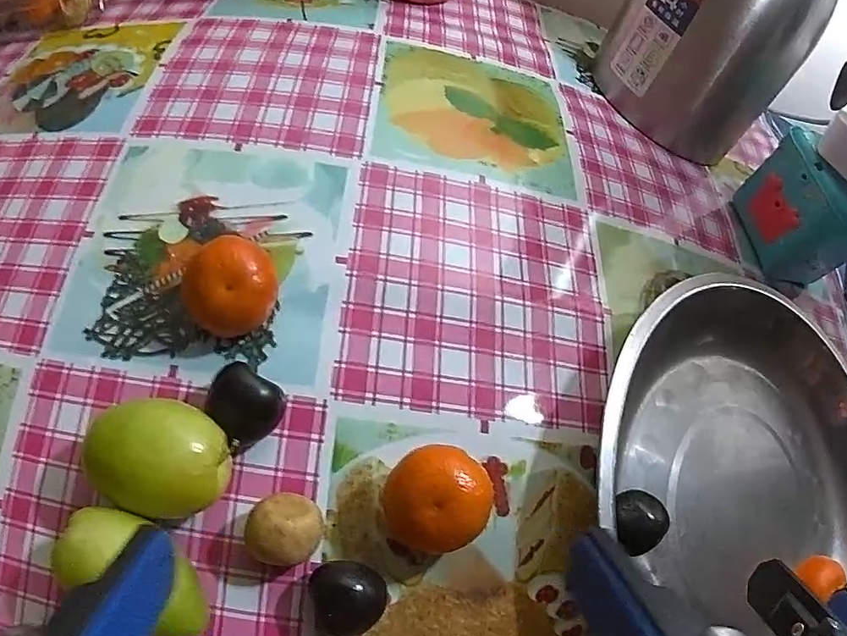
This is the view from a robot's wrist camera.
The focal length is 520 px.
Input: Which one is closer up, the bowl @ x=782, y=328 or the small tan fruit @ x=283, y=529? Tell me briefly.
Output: The small tan fruit is closer.
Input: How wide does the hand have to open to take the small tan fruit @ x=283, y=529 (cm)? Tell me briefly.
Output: Looks like 2.5 centimetres.
